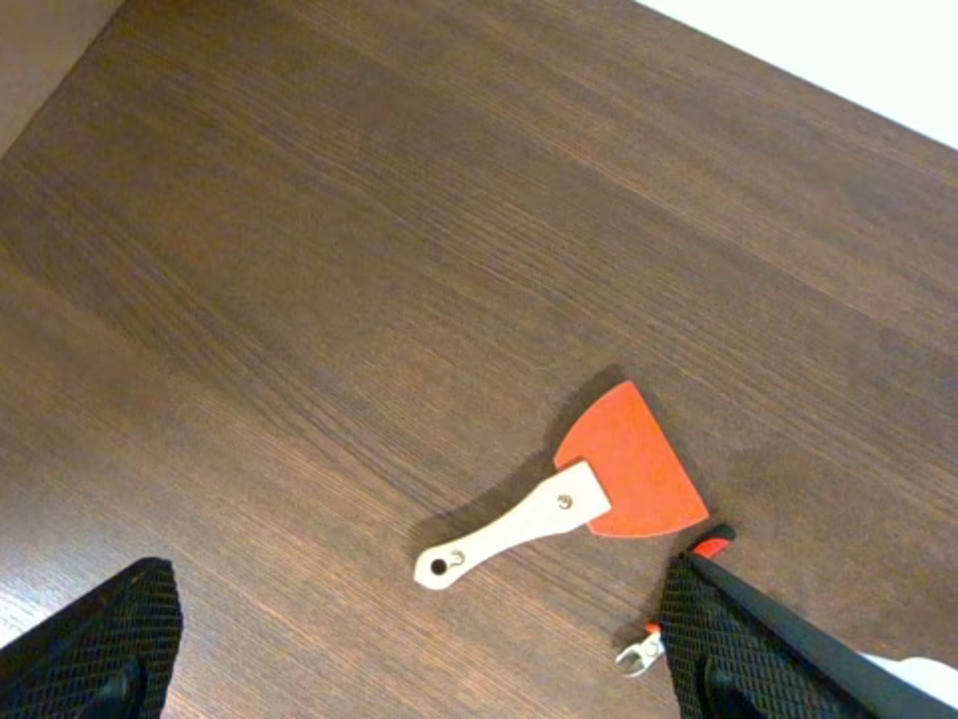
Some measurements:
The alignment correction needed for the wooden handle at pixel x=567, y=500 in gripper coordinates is 3.5 inches to the right and 7.4 inches down.
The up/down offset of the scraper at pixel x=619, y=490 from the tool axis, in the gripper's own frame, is 7.2 inches down.
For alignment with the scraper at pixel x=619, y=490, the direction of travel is right.
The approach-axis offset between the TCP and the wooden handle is 10.3 inches.
